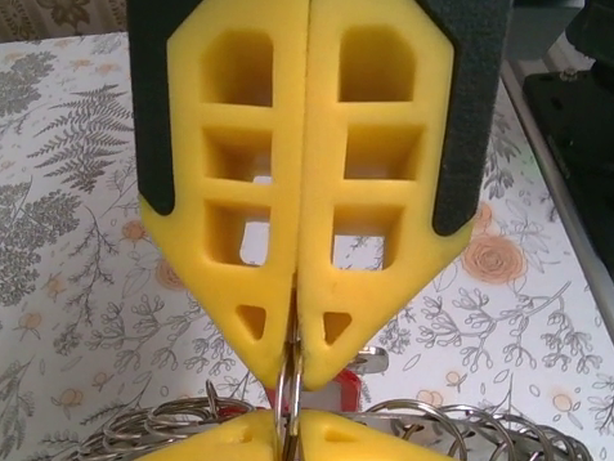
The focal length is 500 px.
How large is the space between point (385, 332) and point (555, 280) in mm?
111

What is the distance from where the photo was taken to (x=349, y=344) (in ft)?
0.26

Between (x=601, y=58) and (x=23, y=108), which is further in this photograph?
(x=23, y=108)

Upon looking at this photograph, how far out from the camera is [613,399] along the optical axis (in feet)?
0.86

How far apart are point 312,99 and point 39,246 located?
0.35 m

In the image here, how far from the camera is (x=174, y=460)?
0.228 ft

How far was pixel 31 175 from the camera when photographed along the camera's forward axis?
41.6cm

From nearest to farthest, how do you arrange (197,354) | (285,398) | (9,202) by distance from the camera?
(285,398) → (197,354) → (9,202)

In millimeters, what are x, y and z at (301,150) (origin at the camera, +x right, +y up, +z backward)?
(-1, 11, -72)

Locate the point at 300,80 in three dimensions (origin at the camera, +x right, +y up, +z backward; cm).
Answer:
(-0.1, 2.1, -7.0)

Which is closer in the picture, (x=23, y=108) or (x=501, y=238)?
(x=501, y=238)

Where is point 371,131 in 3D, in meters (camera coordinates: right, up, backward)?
(0.009, 0.014, -0.072)

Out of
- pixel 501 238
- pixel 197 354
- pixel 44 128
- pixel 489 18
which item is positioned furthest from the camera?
pixel 44 128

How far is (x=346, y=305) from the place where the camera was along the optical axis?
78 mm

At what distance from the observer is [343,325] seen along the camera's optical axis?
8.0 cm

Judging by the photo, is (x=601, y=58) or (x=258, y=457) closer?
(x=258, y=457)

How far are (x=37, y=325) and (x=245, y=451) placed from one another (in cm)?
29.6

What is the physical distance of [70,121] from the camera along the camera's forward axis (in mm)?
465

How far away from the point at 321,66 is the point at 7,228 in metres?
0.39

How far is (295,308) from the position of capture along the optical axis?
8.3 centimetres

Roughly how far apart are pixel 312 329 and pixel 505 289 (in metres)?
0.26

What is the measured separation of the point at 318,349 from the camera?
80 mm

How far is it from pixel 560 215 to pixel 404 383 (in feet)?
0.55
